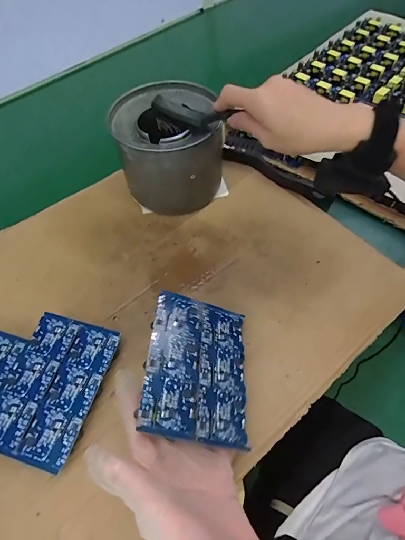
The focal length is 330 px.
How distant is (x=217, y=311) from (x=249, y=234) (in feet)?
0.427

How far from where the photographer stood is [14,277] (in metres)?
0.423

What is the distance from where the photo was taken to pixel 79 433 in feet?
1.010

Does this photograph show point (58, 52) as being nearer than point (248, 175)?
No

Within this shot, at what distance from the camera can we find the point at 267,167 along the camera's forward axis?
1.564 ft

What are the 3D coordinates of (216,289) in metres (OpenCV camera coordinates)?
(0.017, 0.024, 0.393)

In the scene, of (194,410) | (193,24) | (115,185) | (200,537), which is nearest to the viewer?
(200,537)

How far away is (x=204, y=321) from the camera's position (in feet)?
1.090

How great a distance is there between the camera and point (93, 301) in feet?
1.299

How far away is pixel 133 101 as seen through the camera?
43.2cm

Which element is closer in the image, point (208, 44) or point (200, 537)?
point (200, 537)

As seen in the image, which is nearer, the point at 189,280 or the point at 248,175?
the point at 189,280

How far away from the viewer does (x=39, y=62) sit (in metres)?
1.064

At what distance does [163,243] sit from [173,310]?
13.8 cm

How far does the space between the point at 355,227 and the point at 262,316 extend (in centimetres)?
18.5

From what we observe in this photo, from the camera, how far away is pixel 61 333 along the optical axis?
0.357 metres

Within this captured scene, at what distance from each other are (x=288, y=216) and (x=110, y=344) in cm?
28.0

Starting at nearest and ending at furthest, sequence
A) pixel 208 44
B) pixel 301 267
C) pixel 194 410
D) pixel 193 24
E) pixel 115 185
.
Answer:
pixel 194 410, pixel 301 267, pixel 115 185, pixel 193 24, pixel 208 44

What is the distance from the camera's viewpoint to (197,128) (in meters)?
0.397

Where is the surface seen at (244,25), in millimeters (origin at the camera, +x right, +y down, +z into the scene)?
(159, -914, 1231)

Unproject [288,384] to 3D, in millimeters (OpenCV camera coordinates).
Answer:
(87, 116, 333)

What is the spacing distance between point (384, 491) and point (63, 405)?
0.391 m

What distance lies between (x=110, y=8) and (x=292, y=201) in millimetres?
918
